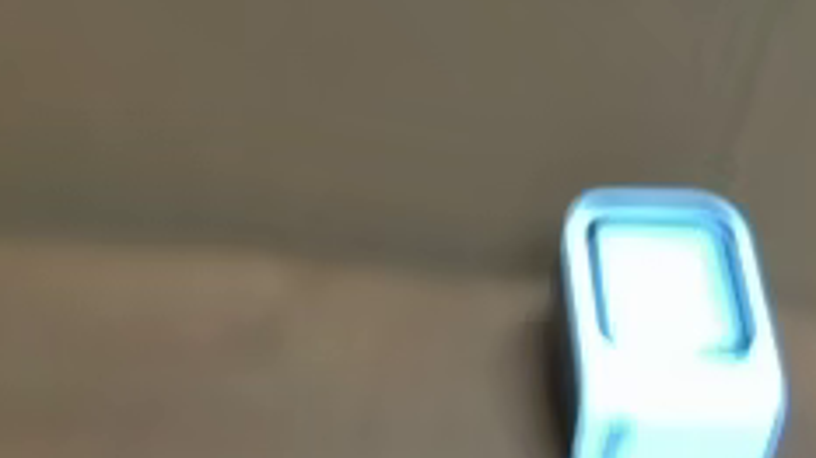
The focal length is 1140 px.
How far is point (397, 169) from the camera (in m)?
0.644
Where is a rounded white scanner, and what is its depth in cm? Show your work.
Pixel: (660, 295)
Endpoints: (565, 342), (775, 342)
Apparent size = 775 - 565 = 210 px
Actual size: about 9.7 cm
Depth = focal length * actual size / apparent size = 1140 * 9.7 / 210 = 52.7 cm
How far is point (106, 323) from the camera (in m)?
0.635
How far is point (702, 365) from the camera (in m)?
0.519
